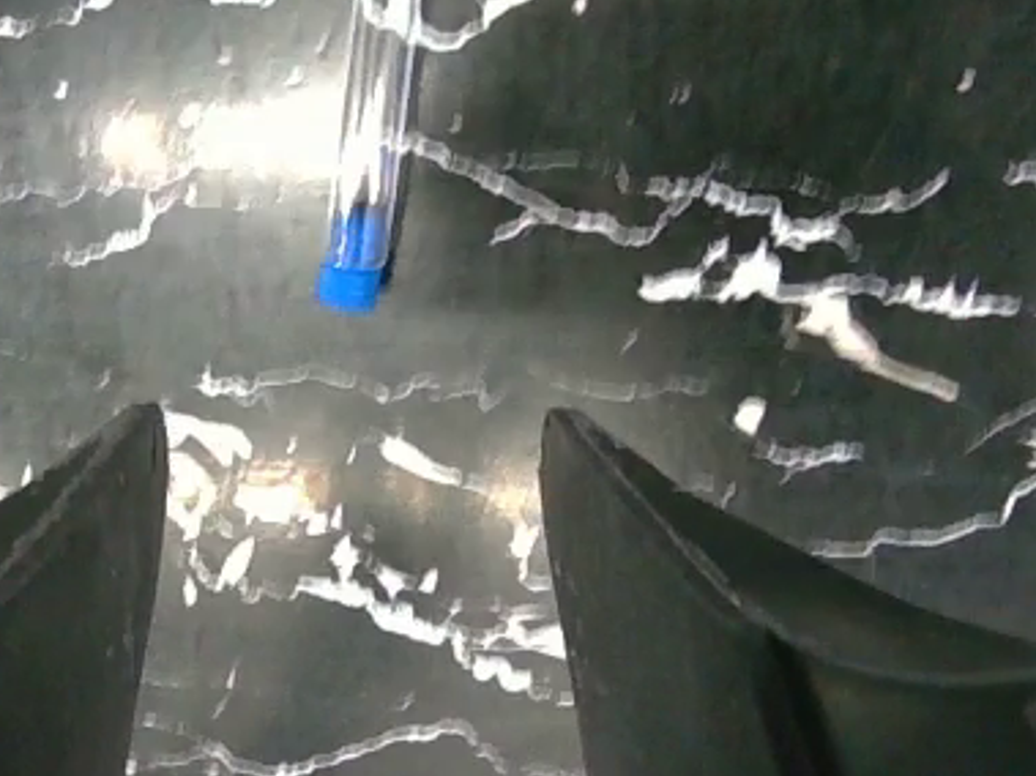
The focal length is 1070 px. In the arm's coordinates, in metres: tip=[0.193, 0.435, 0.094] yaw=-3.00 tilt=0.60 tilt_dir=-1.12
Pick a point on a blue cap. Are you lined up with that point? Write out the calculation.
Blue cap: at (343, 288)
Where the gripper would land if lowered vertically: (435, 261)
Error right in the image ≈ -0.018 m
Error up in the image ≈ -0.003 m
Image right, in the arm's axes = (cos(yaw), sin(yaw)) = (cos(-3.00), sin(-3.00)) = (-0.990, -0.141)
Image up, in the arm's axes = (-sin(yaw), cos(yaw)) = (0.141, -0.990)
Move = error right × image right + error up × image up = -0.018 × (-0.990, -0.141) + (-0.003) × (0.141, -0.990) = (0.017, 0.006) m
New position = tip + move = (0.193, 0.435) + (0.017, 0.006) = (0.210, 0.441) m
Length of the move = √(0.017² + 0.006²) = 0.018 m
Lined up (within 0.02 m)? 0.018 < 0.02, so yes
